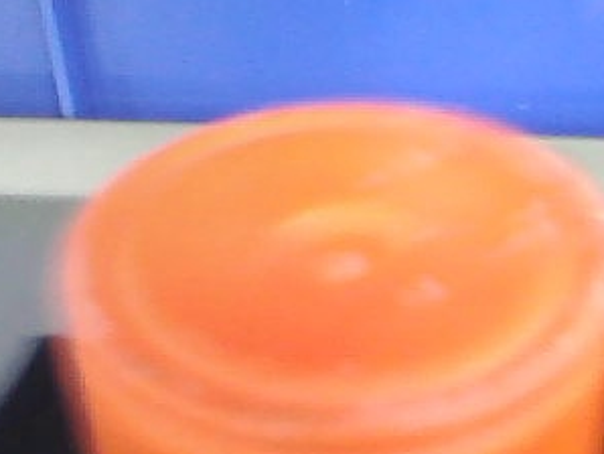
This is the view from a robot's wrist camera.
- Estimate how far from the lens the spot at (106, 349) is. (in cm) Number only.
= 7.5
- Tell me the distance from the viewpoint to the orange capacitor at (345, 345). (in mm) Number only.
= 75
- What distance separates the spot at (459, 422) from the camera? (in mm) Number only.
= 71
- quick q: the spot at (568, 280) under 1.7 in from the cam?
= No.
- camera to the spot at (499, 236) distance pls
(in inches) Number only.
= 3.3
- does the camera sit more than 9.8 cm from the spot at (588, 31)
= Yes.
